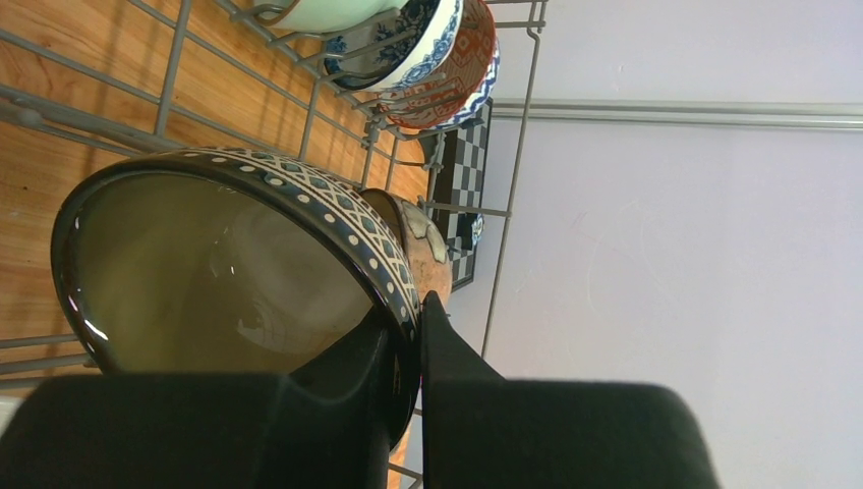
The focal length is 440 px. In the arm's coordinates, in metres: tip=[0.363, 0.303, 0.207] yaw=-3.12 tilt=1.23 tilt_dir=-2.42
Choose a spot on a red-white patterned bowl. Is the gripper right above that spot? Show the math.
Red-white patterned bowl: pixel (414, 114)
Going straight down, the gripper lands at: (351, 290)
Offset right in the picture ≈ 0.265 m
Offset up in the picture ≈ 0.080 m
Picture right, in the arm's axes = (cos(yaw), sin(yaw)) = (cos(-3.12), sin(-3.12)) = (-1.000, -0.022)
Picture up, in the arm's axes = (-sin(yaw), cos(yaw)) = (0.022, -1.000)
Move = offset right × picture right + offset up × picture up = 0.265 × (-1.000, -0.022) + 0.080 × (0.022, -1.000) = (-0.263, -0.086) m
New position = tip + move = (0.363, 0.303) + (-0.263, -0.086) = (0.100, 0.217) m
Length of the move = √((-0.263)² + (-0.086)²) = 0.277 m
Lined up (within 0.02 m)? 0.277 ≥ 0.02, so no
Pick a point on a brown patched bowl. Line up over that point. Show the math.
Brown patched bowl: pixel (411, 226)
Going straight down, the gripper lands at: (351, 290)
Offset right in the picture ≈ 0.127 m
Offset up in the picture ≈ -0.001 m
Picture right, in the arm's axes = (cos(yaw), sin(yaw)) = (cos(-3.12), sin(-3.12)) = (-1.000, -0.022)
Picture up, in the arm's axes = (-sin(yaw), cos(yaw)) = (0.022, -1.000)
Move = offset right × picture right + offset up × picture up = 0.127 × (-1.000, -0.022) + (-0.001) × (0.022, -1.000) = (-0.127, -0.002) m
New position = tip + move = (0.363, 0.303) + (-0.127, -0.002) = (0.236, 0.301) m
Length of the move = √((-0.127)² + (-0.002)²) = 0.127 m
Lined up before moving (within 0.02 m)? 0.127 ≥ 0.02, so no
